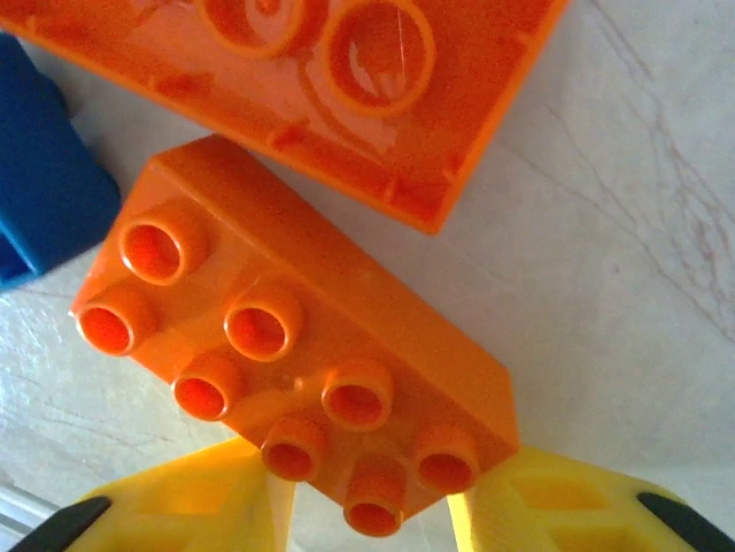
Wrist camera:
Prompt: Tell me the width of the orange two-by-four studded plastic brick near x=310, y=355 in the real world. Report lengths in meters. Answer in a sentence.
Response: A grasp on the orange two-by-four studded plastic brick near x=310, y=355 requires a jaw opening of about 0.034 m.

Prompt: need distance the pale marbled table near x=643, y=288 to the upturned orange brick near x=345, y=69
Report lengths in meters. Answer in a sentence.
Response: The 3D distance between the pale marbled table and the upturned orange brick near x=345, y=69 comes to 0.055 m.

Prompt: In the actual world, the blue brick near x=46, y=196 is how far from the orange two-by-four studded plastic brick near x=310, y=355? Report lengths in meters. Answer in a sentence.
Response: Taking depth into account, the blue brick near x=46, y=196 and the orange two-by-four studded plastic brick near x=310, y=355 are 0.047 m apart.

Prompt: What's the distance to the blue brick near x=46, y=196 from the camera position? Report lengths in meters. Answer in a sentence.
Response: Looking through the camera, the blue brick near x=46, y=196 is about 0.067 m away.

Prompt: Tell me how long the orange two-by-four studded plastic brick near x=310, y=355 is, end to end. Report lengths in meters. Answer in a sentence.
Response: A ruler laid along the orange two-by-four studded plastic brick near x=310, y=355 would read about 0.060 m.

